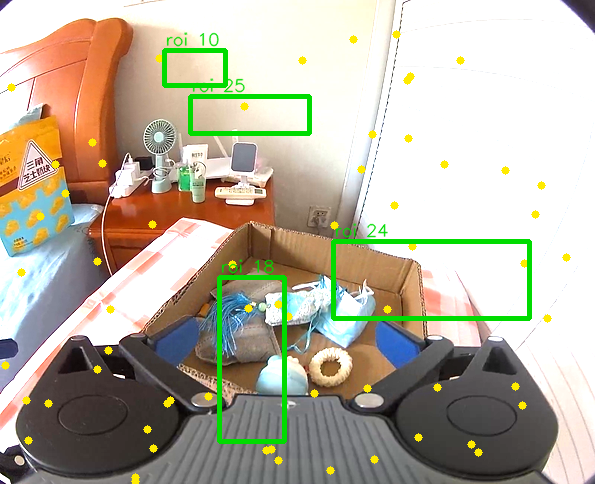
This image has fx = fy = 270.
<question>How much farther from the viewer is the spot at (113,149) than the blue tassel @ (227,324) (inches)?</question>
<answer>About 16.5 inches</answer>
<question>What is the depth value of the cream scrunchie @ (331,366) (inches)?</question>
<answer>About 10.8 inches</answer>
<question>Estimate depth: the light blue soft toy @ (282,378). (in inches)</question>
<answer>About 8.7 inches</answer>
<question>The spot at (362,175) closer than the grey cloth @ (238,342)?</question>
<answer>Nope</answer>
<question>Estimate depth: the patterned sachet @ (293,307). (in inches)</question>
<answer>About 11.7 inches</answer>
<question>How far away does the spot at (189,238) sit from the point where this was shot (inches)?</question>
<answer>About 18.4 inches</answer>
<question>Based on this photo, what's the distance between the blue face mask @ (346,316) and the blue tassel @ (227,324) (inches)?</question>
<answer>About 4.9 inches</answer>
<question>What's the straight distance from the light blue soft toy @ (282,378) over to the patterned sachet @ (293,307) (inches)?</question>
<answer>About 3.6 inches</answer>
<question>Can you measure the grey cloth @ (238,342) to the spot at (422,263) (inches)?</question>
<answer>About 19.6 inches</answer>
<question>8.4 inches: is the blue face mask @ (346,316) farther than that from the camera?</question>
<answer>Yep</answer>
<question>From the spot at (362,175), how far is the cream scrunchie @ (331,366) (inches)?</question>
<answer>About 32.6 inches</answer>
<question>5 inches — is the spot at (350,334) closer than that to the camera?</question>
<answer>Nope</answer>
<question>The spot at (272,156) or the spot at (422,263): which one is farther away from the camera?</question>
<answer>The spot at (272,156)</answer>
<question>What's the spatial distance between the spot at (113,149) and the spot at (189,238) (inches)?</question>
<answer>About 20.8 inches</answer>
